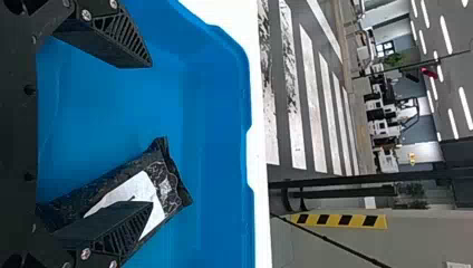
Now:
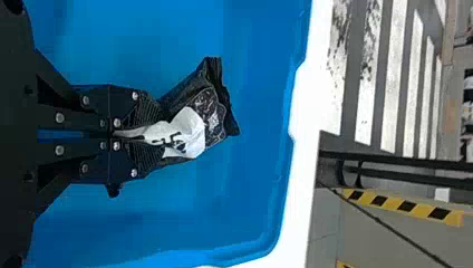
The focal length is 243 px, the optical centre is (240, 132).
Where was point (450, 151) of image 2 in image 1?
[367, 164]
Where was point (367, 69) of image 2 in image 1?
[292, 103]
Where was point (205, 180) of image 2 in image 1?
[182, 240]
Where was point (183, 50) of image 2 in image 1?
[152, 130]
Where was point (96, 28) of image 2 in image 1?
[82, 127]
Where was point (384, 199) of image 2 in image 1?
[326, 217]
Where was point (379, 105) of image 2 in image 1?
[307, 133]
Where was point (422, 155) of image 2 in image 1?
[348, 171]
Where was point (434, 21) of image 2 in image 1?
[334, 60]
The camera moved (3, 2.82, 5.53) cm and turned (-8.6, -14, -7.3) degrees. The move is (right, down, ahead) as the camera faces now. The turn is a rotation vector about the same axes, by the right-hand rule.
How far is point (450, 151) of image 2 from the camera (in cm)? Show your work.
Match in image 1: (367, 164)
Lens distortion: small
With the camera's turn undone = (367, 164) rotated by (8.6, 14, 7.3) degrees = (449, 152)
Parallax in x = 449 - 450 = -1 px, too small to triangulate
Depth by eye ≈ 572.5 cm
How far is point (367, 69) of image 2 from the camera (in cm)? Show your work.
Match in image 1: (292, 103)
Lens distortion: small
With the camera's turn undone = (292, 103) rotated by (8.6, 14, 7.3) degrees = (368, 72)
Parallax in y = 72 - 69 = 3 px, too small to triangulate
Depth by eye ≈ 250.5 cm
